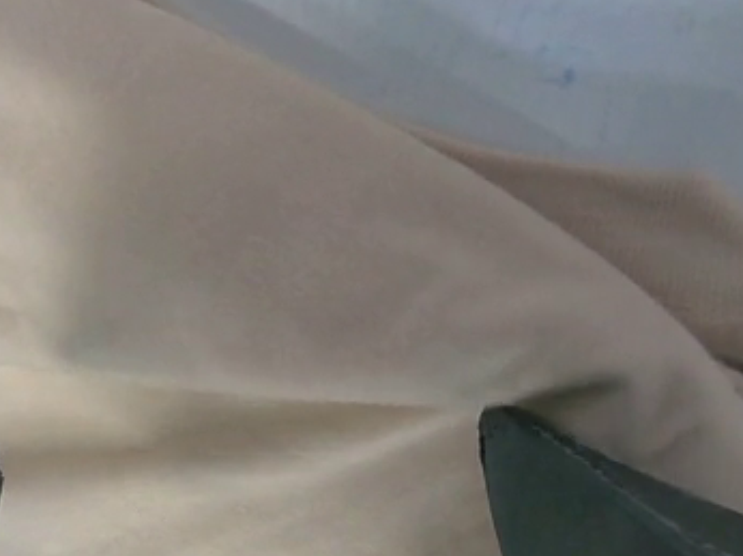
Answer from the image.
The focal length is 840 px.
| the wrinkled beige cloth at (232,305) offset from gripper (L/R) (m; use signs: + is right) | -0.001 |
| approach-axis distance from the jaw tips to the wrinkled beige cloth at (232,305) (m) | 0.012 |
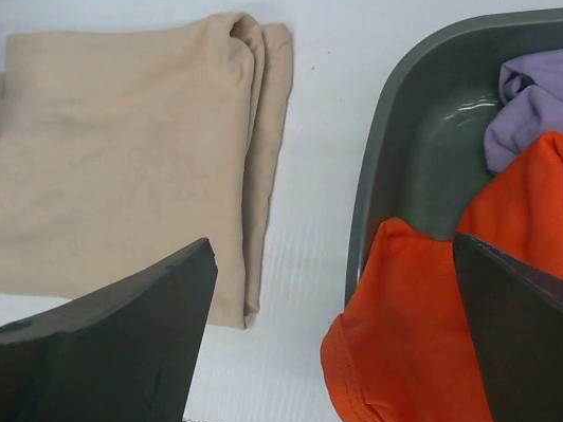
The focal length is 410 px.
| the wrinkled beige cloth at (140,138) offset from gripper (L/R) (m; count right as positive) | -0.157 |
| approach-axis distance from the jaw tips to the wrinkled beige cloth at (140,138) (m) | 0.163 |
